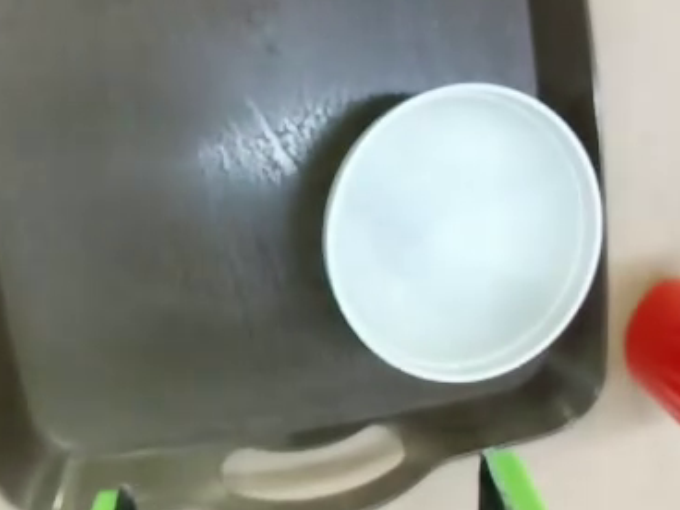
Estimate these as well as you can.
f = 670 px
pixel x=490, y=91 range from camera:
0.24 metres
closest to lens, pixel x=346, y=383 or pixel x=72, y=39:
pixel x=72, y=39
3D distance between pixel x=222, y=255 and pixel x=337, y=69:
0.09 metres
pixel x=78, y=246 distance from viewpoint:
0.26 metres
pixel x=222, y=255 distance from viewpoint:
0.27 metres
